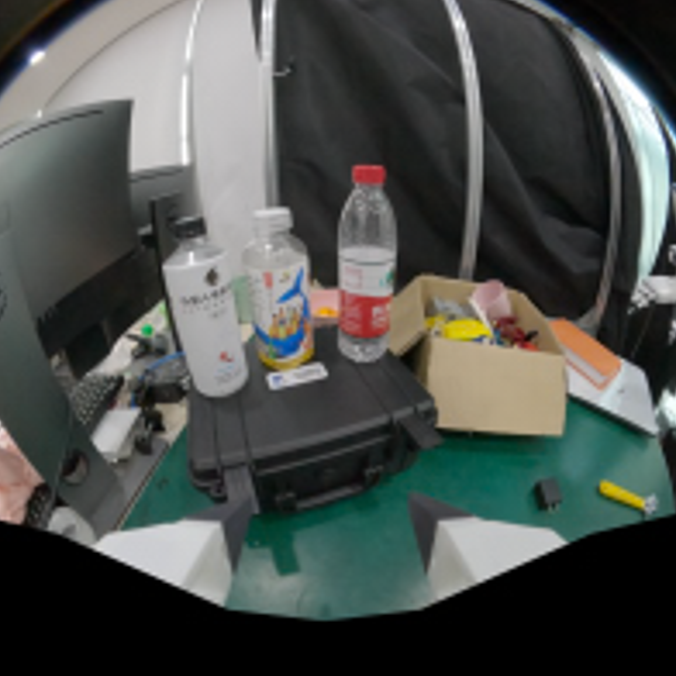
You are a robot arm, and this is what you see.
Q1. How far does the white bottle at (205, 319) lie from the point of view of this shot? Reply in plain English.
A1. The distance between the lens and the white bottle at (205, 319) is 0.261 metres.

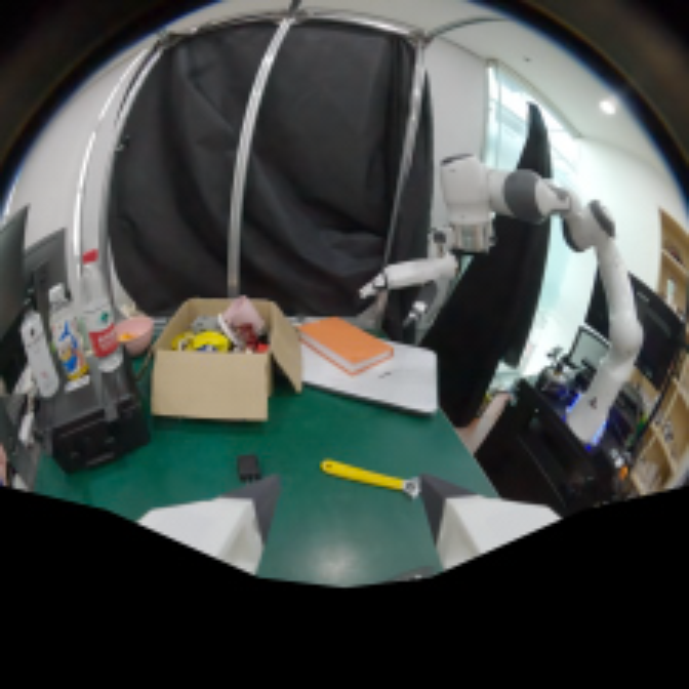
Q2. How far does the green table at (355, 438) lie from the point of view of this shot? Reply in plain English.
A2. The distance between the lens and the green table at (355, 438) is 0.503 metres.

